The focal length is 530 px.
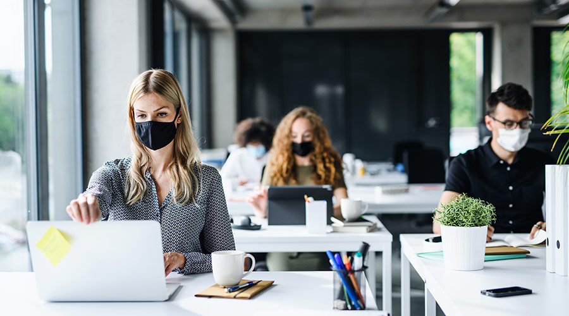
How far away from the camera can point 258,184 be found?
4.34m

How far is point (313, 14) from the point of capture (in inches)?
317

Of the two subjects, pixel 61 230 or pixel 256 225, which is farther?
pixel 256 225

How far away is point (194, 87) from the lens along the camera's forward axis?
25.2ft

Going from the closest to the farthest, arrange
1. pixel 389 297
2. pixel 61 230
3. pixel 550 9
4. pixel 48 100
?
pixel 61 230 → pixel 389 297 → pixel 48 100 → pixel 550 9

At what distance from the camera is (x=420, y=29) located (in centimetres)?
853

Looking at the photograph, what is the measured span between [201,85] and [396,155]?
10.2ft

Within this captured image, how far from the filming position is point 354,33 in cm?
867

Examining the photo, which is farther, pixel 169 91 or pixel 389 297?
pixel 389 297

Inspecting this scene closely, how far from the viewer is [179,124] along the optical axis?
6.31 feet

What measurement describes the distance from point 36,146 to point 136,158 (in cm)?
169

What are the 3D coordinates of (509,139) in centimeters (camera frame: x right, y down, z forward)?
(107, -9, 253)

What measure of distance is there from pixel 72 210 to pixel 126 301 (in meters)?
0.28

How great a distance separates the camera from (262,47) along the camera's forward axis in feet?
28.7

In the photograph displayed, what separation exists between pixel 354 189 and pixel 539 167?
1.84m

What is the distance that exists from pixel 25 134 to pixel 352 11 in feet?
20.5

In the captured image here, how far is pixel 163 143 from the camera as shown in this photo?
1.84 metres

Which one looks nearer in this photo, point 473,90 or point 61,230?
point 61,230

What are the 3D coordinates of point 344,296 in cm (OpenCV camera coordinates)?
(15, 35, 134)

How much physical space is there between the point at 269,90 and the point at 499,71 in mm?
3643

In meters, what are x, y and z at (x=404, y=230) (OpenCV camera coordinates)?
(0.99, 0.60, 4.37)

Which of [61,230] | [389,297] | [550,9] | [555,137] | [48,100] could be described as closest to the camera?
[61,230]

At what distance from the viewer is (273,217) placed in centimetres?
264
